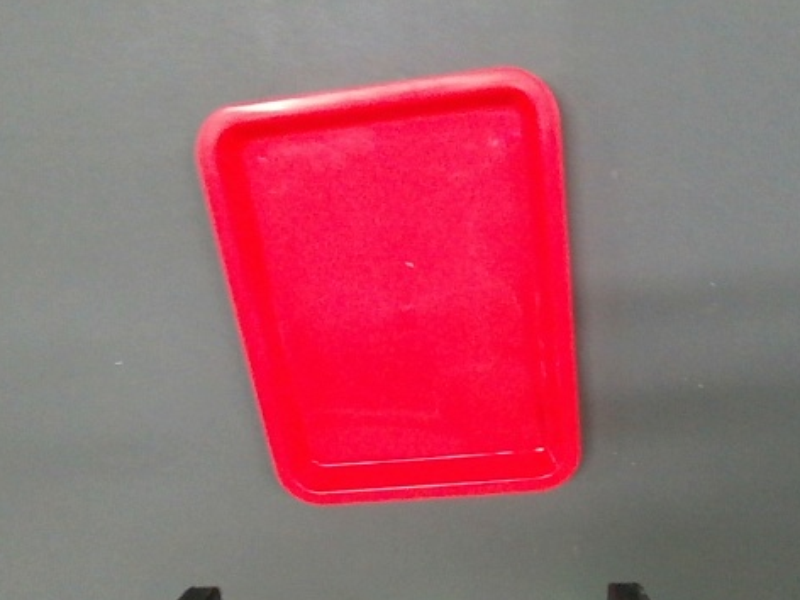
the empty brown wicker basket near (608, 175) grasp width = not in this picture
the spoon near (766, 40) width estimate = no spoon in view
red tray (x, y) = (394, 290)
